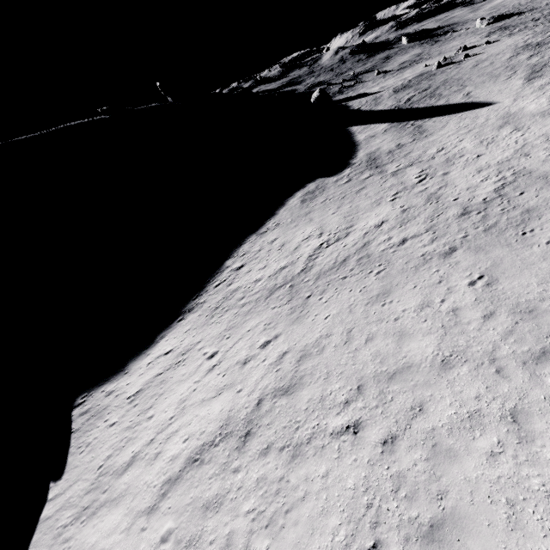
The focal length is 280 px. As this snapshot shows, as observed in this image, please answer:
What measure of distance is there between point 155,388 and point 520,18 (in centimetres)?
11718

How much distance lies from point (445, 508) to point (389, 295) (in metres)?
7.95

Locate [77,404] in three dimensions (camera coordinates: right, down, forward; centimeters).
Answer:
(-1195, 783, 1666)

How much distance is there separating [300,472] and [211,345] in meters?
9.14

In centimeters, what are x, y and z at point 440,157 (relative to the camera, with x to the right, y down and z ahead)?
(1451, -1029, 2412)

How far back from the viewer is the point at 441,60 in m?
58.1

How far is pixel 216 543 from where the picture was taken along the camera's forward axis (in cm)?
793

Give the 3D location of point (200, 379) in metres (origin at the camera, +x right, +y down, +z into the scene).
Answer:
(-3.85, 5.41, 14.25)

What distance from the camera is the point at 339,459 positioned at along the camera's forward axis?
27.0 ft

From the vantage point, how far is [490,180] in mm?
17500

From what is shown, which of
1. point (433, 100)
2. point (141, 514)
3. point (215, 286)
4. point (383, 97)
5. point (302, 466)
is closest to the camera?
point (302, 466)

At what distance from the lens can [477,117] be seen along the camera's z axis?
28.2 m

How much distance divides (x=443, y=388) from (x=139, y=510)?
11.3 m

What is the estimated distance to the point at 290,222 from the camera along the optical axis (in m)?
25.1

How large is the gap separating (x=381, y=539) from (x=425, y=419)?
3.16m

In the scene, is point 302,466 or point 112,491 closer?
point 302,466

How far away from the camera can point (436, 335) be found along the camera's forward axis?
33.1 ft

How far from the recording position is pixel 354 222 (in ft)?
66.5

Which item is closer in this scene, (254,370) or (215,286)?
(254,370)

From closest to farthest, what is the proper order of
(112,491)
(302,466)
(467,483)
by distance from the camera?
(467,483) < (302,466) < (112,491)

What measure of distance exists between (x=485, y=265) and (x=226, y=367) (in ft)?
41.9

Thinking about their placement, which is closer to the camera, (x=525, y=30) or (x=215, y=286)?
(x=215, y=286)

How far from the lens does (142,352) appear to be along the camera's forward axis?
18.8 metres
